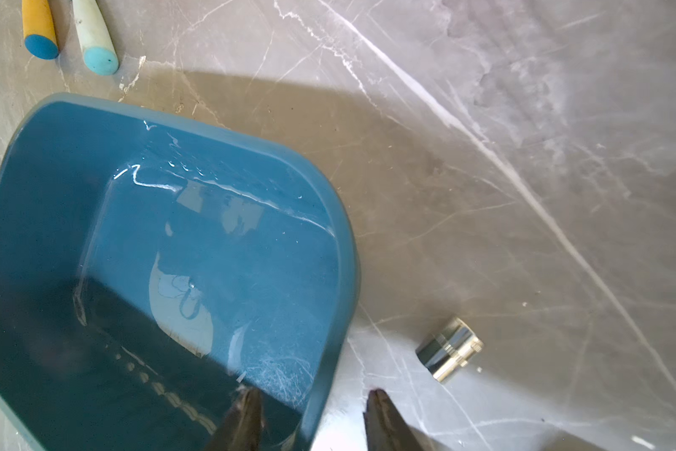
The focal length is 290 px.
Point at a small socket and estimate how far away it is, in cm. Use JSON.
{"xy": [446, 352], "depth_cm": 12.6}
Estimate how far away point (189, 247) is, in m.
0.198
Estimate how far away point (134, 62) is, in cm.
25.3
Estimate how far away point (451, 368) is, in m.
0.125
